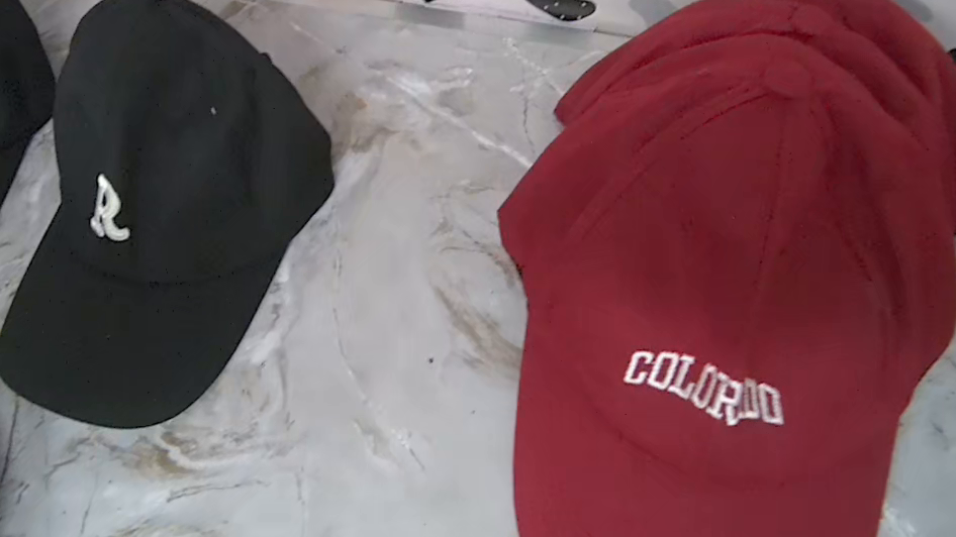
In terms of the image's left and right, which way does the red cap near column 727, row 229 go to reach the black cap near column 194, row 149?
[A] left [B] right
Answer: A
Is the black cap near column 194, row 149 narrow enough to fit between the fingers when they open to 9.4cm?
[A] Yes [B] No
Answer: B
